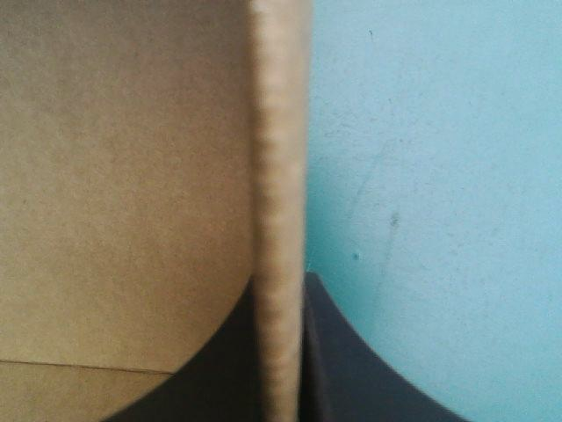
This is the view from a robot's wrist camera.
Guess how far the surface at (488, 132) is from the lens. 31.4cm
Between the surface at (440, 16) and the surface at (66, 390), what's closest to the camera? the surface at (66, 390)
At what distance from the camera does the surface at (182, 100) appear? 14.7cm
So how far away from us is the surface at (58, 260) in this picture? 16.8cm
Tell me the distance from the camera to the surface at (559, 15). 32.0cm
